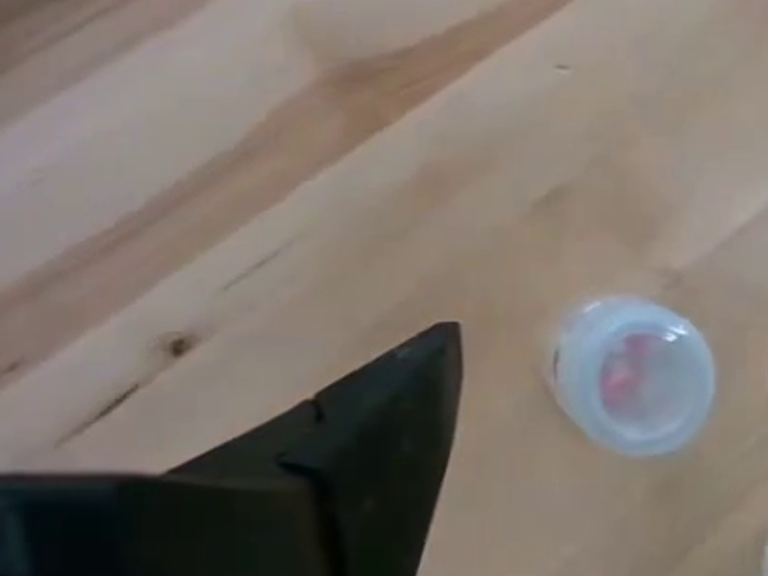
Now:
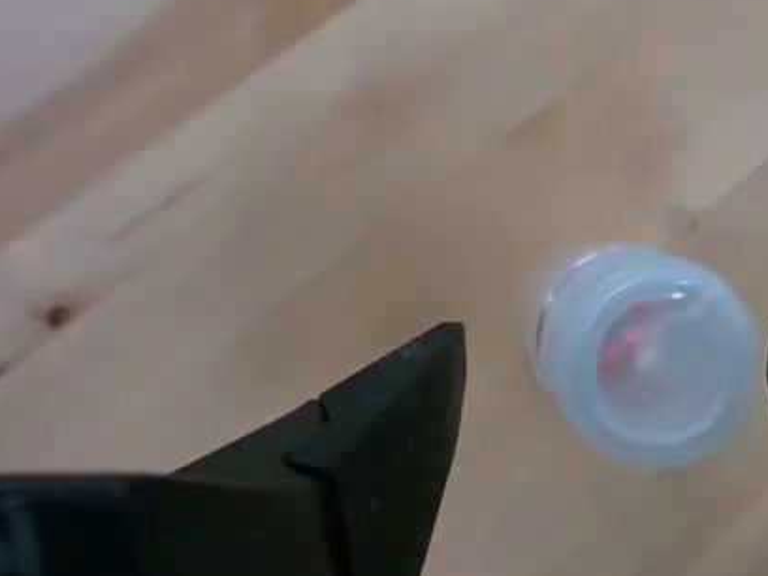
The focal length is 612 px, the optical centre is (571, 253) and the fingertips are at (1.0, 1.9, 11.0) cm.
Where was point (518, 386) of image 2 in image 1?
[537, 407]
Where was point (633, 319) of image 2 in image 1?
[626, 347]
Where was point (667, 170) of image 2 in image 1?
[659, 235]
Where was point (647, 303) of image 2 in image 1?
[636, 338]
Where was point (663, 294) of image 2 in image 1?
[648, 331]
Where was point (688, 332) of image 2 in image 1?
[665, 357]
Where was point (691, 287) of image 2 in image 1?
[671, 328]
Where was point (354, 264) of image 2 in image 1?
[408, 310]
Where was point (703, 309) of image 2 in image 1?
[679, 346]
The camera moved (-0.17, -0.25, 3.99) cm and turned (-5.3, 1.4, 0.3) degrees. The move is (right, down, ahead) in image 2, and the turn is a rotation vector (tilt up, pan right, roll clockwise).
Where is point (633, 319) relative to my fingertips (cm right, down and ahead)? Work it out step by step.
Match in image 1: (626, 347)
Lens distortion: small
With the camera's turn undone = (626, 347) rotated by (5.3, -1.4, -0.3) degrees = (611, 289)
Shift in y = 289 - 319 = -30 px
Pixels from centre = 289 - 253 = 36 px
Depth = (focal length · move down - pixels from centre · move ahead) / shift = (612 · (-0.25) - 36 · 3.99) / (-30) = (-153 - 143.64) / (-30) = -296.64 / (-30) = 9.9 cm
Right of the camera = (x - centre x) · depth / focal length = (633 - 571) · 9.9 / 612 = 1.0 cm
Down from the camera = (y - centre y) · depth / focal length = (319 - 253) · 9.9 / 612 = 1.1 cm
From the fingertips = (right, down, depth) - fingertips = (1.0, 1.1, 9.9) - (1.0, 1.9, 11.0) = (0.0, -0.8, -1.1) cm
Is that point where the fingertips would close? maybe
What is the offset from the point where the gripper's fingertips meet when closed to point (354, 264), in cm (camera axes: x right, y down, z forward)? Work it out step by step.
Match in image 1: (408, 310)
Lens distortion: small
With the camera's turn undone = (408, 310) rotated by (5.3, -1.4, -0.3) degrees = (393, 254)
Shift in x = 393 - 354 = 39 px
Pixels from centre = 393 - 571 = -178 px
Depth = (focal length · move right - pixels from centre · move ahead) / shift = (612 · (-0.17) - (-178) · 3.99) / 39 = (-104.04 - (-710.22)) / 39 = 606.18 / 39 = 15.5 cm
Right of the camera = (x - centre x) · depth / focal length = (354 - 571) · 15.5 / 612 = -5.5 cm
Down from the camera = (y - centre y) · depth / focal length = (264 - 253) · 15.5 / 612 = 0.3 cm
From the fingertips = (right, down, depth) - fingertips = (-5.5, 0.3, 15.5) - (1.0, 1.9, 11.0) = (-6.5, -1.6, 4.5) cm
Is that point where the fingertips would close? no
